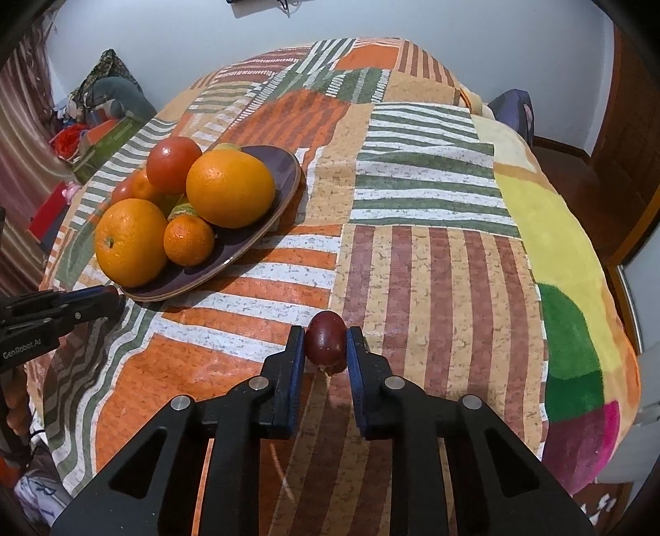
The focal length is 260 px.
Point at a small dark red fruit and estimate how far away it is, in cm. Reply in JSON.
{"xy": [326, 332], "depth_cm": 11.4}
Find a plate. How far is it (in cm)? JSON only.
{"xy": [156, 291], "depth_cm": 15.1}
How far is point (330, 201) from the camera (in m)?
0.194
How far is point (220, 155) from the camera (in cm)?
14.7
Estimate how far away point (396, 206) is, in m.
0.179
